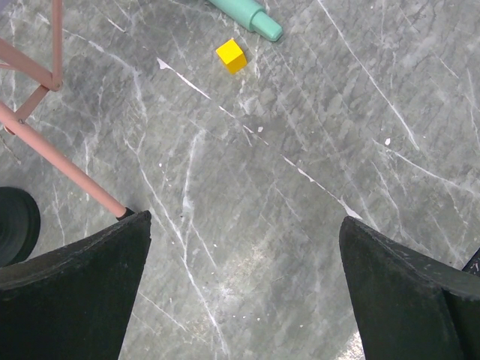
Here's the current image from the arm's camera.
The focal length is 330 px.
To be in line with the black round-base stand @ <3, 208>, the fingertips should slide 12.3 inches left.
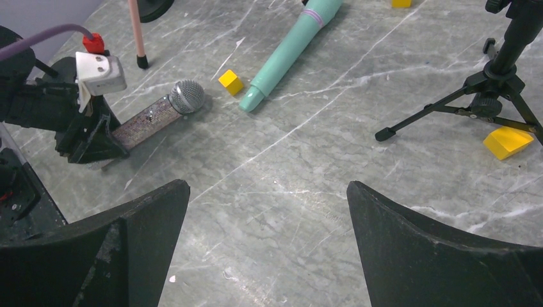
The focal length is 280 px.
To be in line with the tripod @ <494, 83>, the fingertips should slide 7.7 inches right.
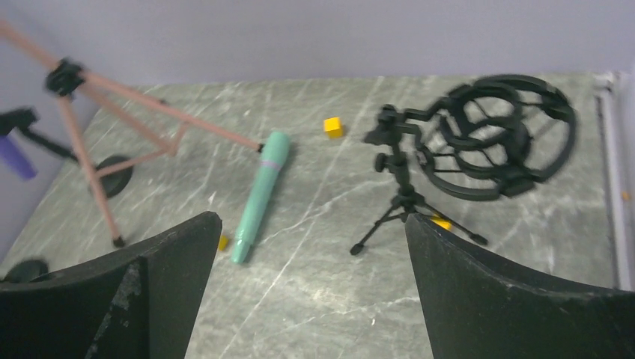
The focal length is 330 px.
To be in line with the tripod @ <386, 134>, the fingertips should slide 2.3 inches right.
